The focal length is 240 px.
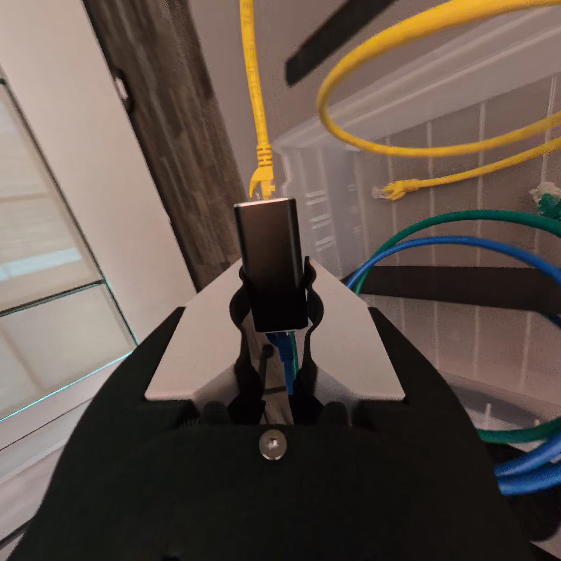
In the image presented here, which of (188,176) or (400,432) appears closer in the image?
(400,432)

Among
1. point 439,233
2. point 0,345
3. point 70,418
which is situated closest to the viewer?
point 439,233

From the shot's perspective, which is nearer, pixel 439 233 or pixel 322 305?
pixel 322 305

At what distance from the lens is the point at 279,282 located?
111 millimetres

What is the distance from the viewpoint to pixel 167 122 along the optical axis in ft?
5.96

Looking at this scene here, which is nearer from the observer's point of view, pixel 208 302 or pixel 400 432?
pixel 400 432

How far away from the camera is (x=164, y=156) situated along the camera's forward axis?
2.05m

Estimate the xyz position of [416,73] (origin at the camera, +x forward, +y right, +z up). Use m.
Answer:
(0.123, 0.071, 0.108)

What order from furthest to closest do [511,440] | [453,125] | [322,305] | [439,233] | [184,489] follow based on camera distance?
[439,233], [453,125], [511,440], [322,305], [184,489]

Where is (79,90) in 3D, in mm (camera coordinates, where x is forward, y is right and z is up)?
(1924, -1647, 1553)

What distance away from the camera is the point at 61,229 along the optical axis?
1918 mm

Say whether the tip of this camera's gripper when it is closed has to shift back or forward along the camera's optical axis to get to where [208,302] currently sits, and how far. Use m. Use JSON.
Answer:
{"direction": "back", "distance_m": 0.055}

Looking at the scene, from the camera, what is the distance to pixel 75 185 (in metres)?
1.93

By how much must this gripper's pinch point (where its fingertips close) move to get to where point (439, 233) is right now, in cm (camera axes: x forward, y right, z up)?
(7.3, 15.4, 3.1)

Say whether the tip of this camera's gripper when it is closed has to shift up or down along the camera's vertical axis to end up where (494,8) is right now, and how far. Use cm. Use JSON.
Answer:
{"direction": "up", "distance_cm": 5.6}

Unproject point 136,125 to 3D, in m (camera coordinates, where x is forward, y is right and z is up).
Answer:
(2.206, -1.349, 1.450)

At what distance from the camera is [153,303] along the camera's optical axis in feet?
7.58

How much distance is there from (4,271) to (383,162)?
2.59m

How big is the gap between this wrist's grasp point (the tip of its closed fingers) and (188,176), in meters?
2.07

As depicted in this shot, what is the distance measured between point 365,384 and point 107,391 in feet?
0.23

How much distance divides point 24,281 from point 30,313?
247 mm

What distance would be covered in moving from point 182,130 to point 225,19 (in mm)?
1742

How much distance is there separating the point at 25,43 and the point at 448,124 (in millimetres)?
2996

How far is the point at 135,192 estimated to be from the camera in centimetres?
220.3

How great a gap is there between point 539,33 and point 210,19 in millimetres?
373

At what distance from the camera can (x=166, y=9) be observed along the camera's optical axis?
4.511ft

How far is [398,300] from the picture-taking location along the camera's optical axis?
282 mm
